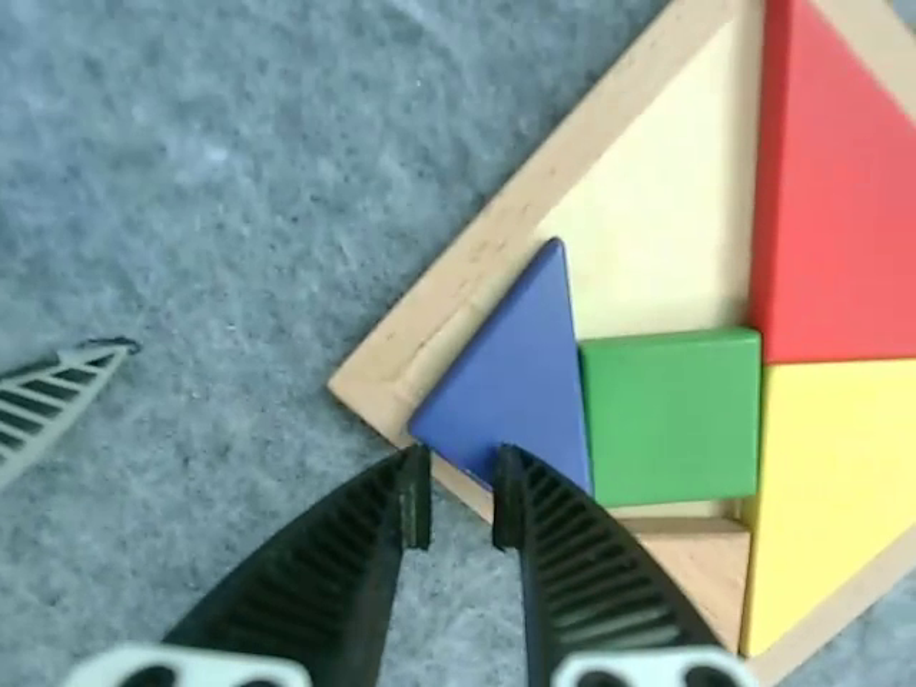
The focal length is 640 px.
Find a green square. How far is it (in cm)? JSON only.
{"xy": [670, 417], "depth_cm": 12.9}
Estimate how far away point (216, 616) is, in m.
0.080
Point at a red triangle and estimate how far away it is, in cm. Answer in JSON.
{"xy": [836, 188], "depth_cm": 12.0}
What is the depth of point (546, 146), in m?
0.121
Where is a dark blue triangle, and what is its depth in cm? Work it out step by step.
Pixel: (523, 388)
Endpoints: (441, 378), (579, 364)
Apparent span = √((579 - 441)² + (378 - 364)²) = 139 px
Physical span ≈ 2.7 cm
Depth = focal length × physical span / apparent span = 640 × 2.7 / 139 = 12.4 cm
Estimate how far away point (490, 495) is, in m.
0.136
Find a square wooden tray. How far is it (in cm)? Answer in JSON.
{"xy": [507, 244], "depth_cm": 12.3}
